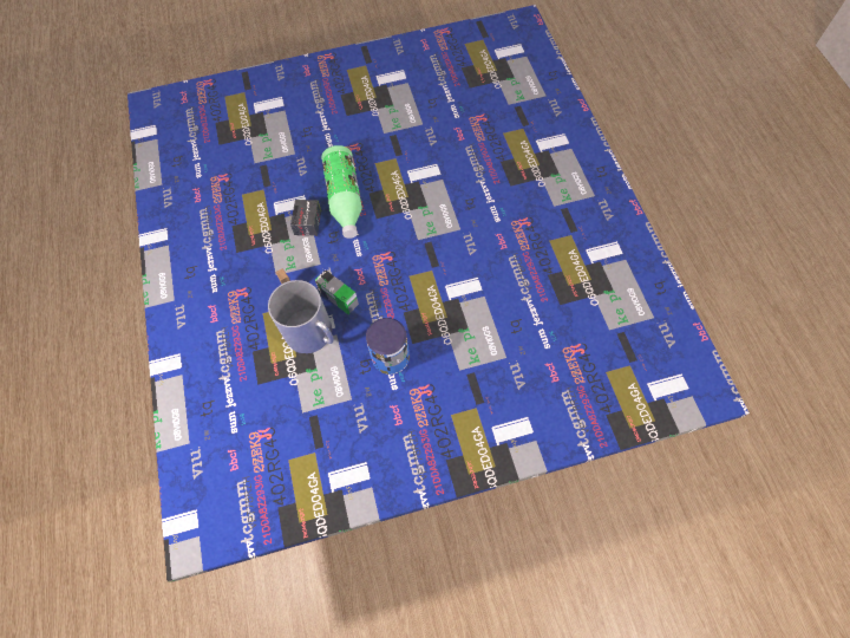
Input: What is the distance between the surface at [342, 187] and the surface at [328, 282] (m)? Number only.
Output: 0.226
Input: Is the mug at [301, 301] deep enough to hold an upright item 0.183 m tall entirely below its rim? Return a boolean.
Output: False
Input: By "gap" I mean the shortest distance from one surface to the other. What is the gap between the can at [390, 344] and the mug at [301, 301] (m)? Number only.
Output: 0.069
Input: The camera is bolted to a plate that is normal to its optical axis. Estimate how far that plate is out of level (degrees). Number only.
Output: 25
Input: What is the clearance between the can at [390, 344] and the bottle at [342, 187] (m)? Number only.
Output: 0.243
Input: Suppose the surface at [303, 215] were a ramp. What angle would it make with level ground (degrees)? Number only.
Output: 0
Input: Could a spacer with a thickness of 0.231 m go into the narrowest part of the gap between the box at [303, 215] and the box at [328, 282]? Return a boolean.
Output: False
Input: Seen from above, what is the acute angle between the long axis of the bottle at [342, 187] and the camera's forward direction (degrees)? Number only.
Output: 8
